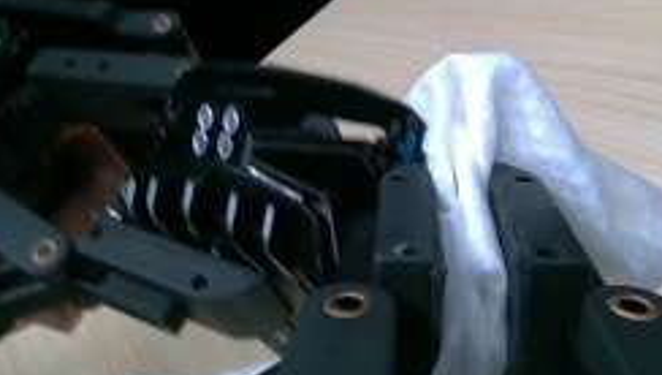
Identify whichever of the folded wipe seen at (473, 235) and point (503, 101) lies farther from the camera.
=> Probably point (503, 101).
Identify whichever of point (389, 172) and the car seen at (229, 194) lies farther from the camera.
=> Probably the car seen at (229, 194).
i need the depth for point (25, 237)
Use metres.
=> Roughly 0.130 m.
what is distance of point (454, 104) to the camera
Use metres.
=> Roughly 0.109 m from the viewpoint.
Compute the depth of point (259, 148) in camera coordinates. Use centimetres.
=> I'd estimate 12.5 cm.
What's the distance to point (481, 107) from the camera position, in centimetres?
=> 10.5 cm, roughly.
